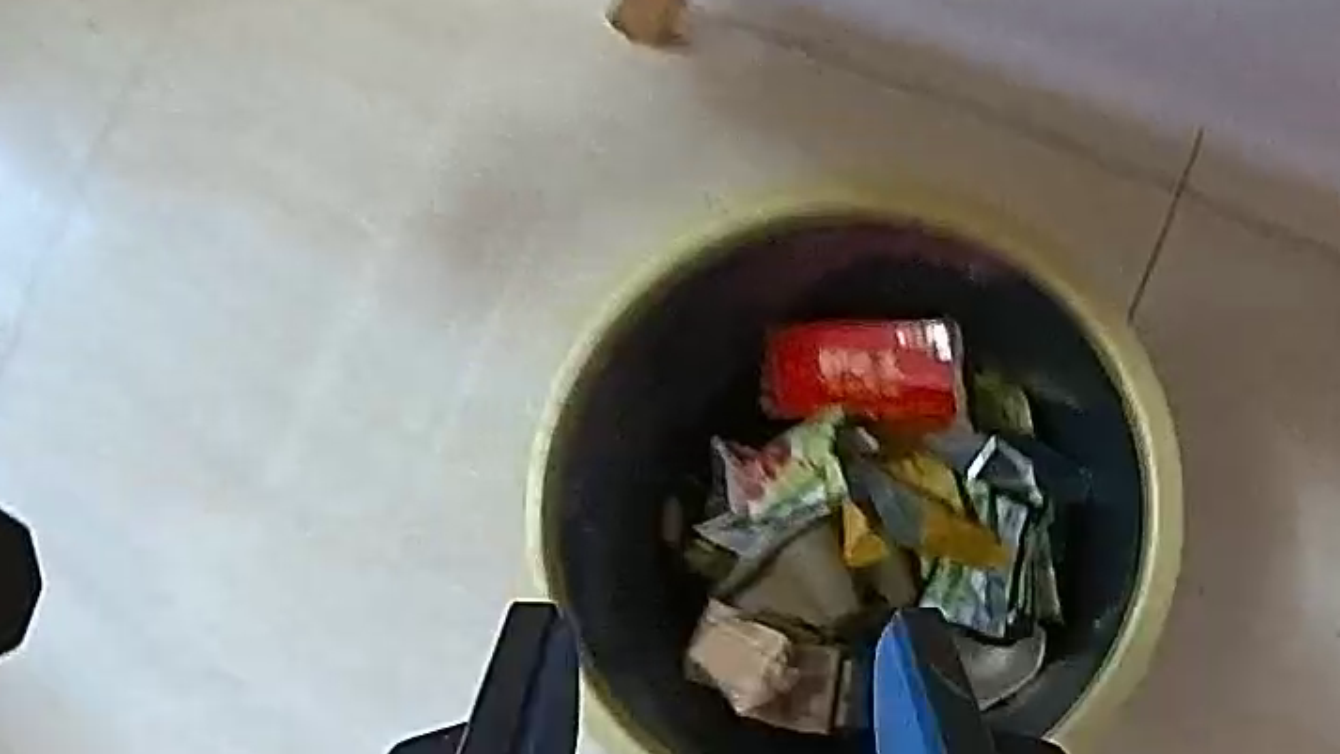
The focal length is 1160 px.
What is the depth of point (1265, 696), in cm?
57.1
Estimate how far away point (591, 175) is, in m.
0.742
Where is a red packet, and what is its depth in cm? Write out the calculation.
Pixel: (861, 367)
Edge pixels: (762, 377), (965, 377)
Apparent span = 965 - 762 = 203 px
Real span ≈ 9.3 cm
Depth = focal length × real span / apparent span = 1160 × 9.3 / 203 = 53.1 cm
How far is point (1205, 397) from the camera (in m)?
0.608
